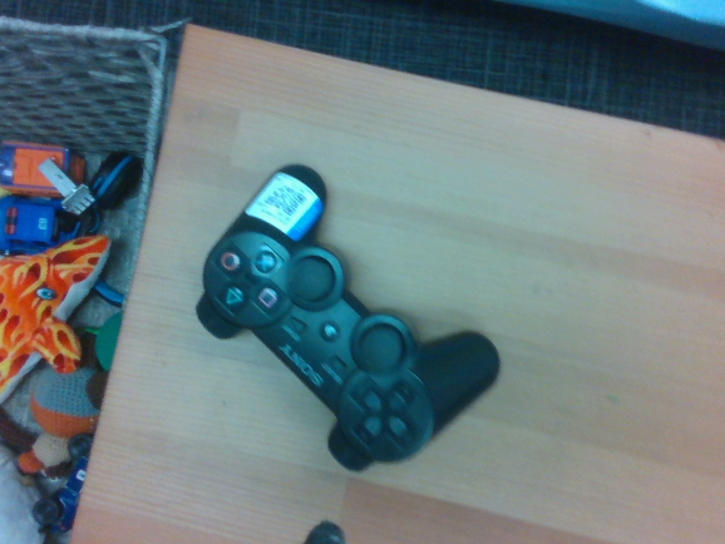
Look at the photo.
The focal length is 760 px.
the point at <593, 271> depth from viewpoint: 40.9 centimeters
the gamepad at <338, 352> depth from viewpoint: 36.6 centimeters
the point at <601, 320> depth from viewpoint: 40.7 centimeters
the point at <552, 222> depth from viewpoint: 41.1 centimeters
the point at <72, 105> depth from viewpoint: 71.4 centimeters
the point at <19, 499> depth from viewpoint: 78.8 centimeters
